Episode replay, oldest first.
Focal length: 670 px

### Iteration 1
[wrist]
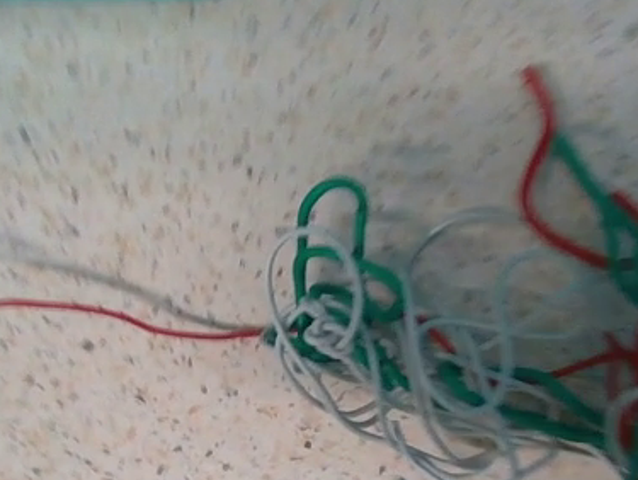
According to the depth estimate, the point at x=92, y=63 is 22.8 centimetres from the camera.
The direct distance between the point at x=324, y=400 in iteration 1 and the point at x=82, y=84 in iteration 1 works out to 13.0 centimetres.

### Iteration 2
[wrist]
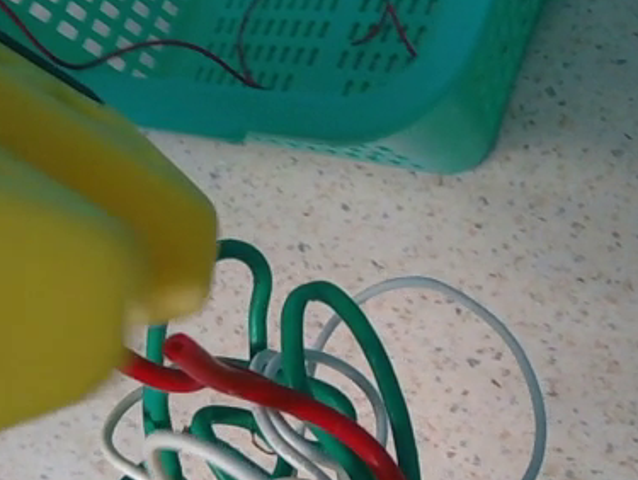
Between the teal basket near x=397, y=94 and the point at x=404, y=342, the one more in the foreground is the teal basket near x=397, y=94.
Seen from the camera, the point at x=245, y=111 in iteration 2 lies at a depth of 19.5 centimetres.
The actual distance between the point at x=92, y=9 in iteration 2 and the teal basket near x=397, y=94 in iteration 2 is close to 23.6 centimetres.
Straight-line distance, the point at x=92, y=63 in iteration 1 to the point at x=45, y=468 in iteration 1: 12.9 centimetres.
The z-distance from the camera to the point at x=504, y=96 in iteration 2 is 26.3 centimetres.
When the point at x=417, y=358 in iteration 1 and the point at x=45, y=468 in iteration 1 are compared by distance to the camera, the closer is the point at x=417, y=358 in iteration 1.
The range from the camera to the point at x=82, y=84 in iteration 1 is 22.7 centimetres.
